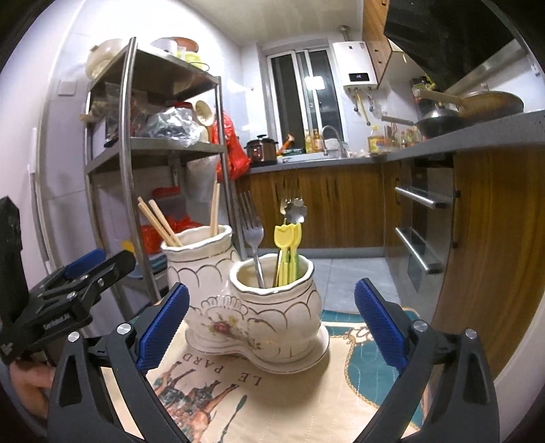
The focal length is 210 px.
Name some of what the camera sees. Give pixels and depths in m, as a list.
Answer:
- fork (251, 234): 0.241 m
- ceramic holder (259, 306): 0.166 m
- printed tabletop (238, 402): 0.154 m

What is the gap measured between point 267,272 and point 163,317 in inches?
6.16

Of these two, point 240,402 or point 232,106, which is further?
point 232,106

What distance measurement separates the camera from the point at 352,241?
1.572m

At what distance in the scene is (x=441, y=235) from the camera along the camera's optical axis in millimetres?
480

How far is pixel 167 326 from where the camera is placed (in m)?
0.079

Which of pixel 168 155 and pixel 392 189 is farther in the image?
pixel 392 189

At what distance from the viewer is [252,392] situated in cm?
16.7

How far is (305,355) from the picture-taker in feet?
0.617

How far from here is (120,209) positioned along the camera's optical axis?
0.761 meters

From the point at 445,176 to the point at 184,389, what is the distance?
718 millimetres

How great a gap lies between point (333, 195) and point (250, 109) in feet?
4.243

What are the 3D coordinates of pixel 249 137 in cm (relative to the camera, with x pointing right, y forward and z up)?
(-24.8, 204.8, 91.5)

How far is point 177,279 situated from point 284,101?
7.933 ft

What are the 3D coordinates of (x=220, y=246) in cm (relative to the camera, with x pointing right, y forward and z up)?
(-5.2, 20.1, -2.1)

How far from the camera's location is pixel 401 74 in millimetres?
1146

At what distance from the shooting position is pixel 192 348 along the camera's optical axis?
0.235 m

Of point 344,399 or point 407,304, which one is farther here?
point 407,304
